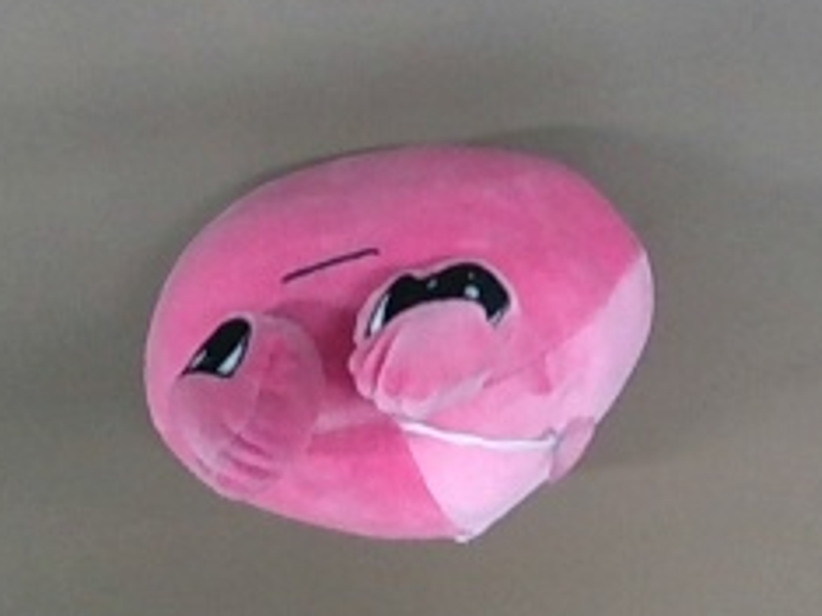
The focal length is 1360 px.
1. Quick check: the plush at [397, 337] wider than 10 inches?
no
